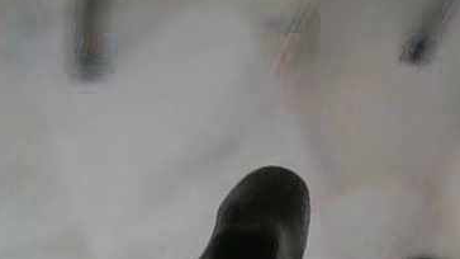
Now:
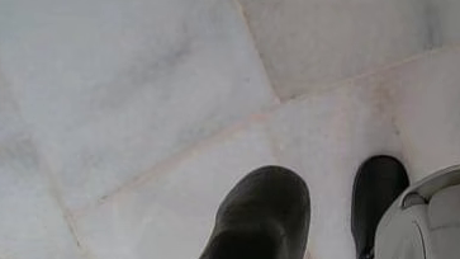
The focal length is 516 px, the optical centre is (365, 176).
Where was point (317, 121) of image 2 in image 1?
[365, 210]
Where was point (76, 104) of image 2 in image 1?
[128, 196]
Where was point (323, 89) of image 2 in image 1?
[371, 179]
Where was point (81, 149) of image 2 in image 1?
[131, 240]
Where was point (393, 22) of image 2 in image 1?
[437, 114]
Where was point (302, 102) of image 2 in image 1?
[350, 191]
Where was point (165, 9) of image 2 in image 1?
[218, 103]
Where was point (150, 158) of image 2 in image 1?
[199, 248]
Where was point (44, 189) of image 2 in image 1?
out of view
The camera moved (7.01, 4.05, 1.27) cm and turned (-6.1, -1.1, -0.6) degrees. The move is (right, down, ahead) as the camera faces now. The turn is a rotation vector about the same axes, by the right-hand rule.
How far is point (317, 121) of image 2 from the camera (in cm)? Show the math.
Match in image 1: (365, 210)
Lens distortion: small
With the camera's turn undone = (365, 210) rotated by (6.1, 1.1, 0.6) degrees = (375, 155)
Shift in x = 375 - 317 = 58 px
Pixels from centre = 375 - 365 = 10 px
Depth = (focal length · move right - pixels from centre · move ahead) / shift = (516 · 7.01 - 10 · 1.27) / 58 = (3617.16 - 12.7) / 58 = 3604.46 / 58 = 62.1 cm
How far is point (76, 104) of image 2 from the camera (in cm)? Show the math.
Match in image 1: (128, 196)
Lens distortion: small
With the camera's turn undone = (128, 196) rotated by (6.1, 1.1, 0.6) degrees = (140, 139)
Shift in x = 140 - 76 = 64 px
Pixels from centre = 140 - 365 = -225 px
Depth = (focal length · move right - pixels from centre · move ahead) / shift = (516 · 7.01 - (-225) · 1.27) / 64 = (3617.16 - (-285.75)) / 64 = 3902.91 / 64 = 61.0 cm
